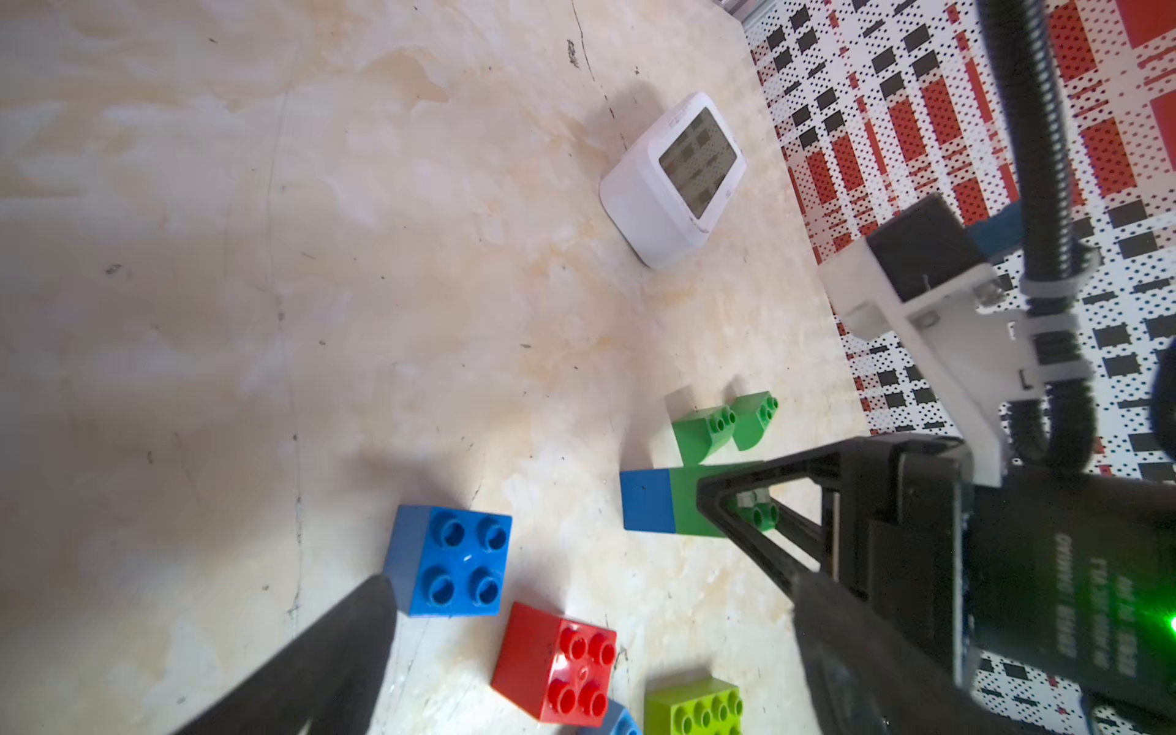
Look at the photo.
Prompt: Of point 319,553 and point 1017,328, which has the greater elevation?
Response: Point 1017,328

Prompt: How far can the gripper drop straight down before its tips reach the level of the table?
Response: 11 centimeters

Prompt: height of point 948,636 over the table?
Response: 15 centimeters

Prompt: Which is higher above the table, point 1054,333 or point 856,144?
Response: Point 1054,333

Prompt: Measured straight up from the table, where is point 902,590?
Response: 14 centimeters

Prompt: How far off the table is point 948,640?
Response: 15 centimeters

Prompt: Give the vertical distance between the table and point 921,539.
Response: 15 centimeters

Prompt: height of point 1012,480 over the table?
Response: 17 centimeters

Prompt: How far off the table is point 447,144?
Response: 0 centimeters

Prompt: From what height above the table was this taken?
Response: 19 centimeters

